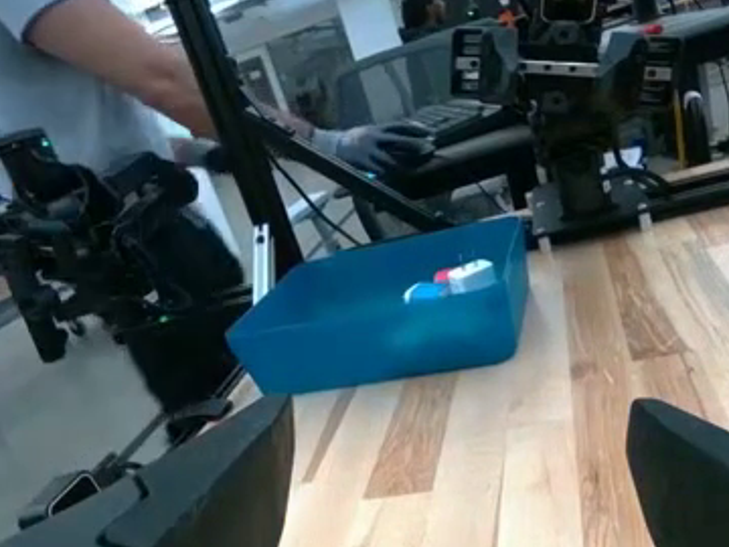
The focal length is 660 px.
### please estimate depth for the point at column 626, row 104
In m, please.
It's roughly 0.539 metres from the lens.

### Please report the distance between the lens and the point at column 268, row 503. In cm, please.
Roughly 8.9 centimetres from the viewpoint.

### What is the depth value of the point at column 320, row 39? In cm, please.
Its depth is about 471.8 centimetres.

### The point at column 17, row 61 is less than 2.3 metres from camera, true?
yes

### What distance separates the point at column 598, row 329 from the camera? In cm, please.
51.3 centimetres from the camera.

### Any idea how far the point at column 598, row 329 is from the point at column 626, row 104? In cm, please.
The distance is about 18.8 centimetres.

